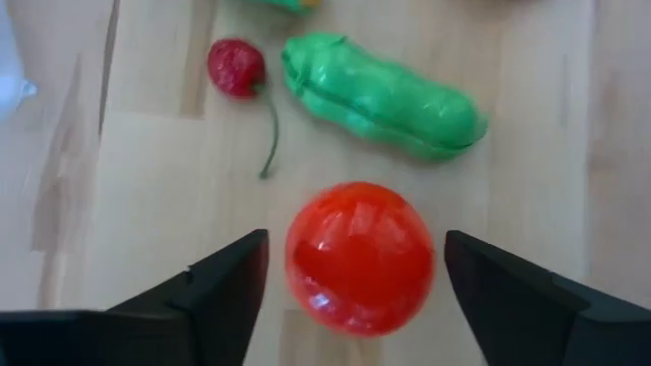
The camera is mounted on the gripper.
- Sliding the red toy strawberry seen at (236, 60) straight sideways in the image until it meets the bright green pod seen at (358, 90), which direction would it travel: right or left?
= right
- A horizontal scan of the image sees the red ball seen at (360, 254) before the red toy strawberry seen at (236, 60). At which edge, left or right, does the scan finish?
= left
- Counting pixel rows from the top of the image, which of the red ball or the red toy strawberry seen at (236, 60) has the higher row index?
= the red ball
